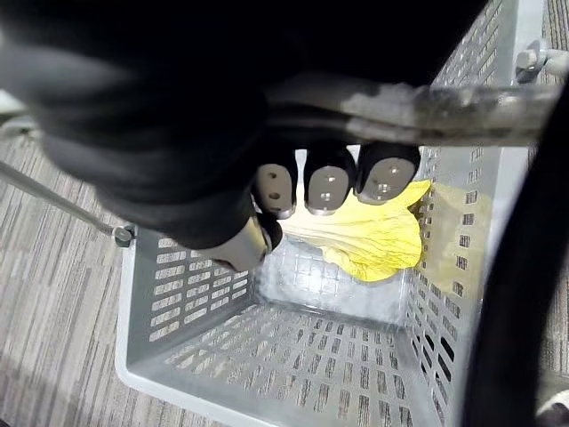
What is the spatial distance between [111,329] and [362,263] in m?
0.80

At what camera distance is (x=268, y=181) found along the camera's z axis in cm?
9.1

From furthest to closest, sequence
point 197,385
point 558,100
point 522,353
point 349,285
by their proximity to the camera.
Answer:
1. point 349,285
2. point 197,385
3. point 522,353
4. point 558,100

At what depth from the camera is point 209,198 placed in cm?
6.6

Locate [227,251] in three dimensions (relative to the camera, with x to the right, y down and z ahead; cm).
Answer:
(-1.8, 0.9, 9.3)

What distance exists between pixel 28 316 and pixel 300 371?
3.897 ft

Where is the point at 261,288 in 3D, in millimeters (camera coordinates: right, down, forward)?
(-24, 95, 395)

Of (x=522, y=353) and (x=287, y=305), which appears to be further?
(x=287, y=305)

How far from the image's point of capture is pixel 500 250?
0.361 feet

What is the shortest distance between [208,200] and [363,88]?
47mm

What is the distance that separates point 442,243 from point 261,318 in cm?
22.6

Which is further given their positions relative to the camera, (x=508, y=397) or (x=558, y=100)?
(x=508, y=397)

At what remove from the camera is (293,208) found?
0.11 metres

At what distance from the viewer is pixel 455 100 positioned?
0.214ft

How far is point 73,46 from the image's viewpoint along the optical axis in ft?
0.13

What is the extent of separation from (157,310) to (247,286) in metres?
0.14

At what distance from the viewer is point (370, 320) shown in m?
0.33

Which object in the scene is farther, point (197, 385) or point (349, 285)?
point (349, 285)

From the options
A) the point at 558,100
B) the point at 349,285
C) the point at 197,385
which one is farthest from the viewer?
the point at 349,285

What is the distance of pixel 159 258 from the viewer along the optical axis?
0.26 metres

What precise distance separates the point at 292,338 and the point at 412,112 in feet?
0.91

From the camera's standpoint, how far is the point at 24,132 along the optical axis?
2.94 inches

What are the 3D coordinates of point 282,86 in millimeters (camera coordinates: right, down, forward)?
(1, -33, 65)
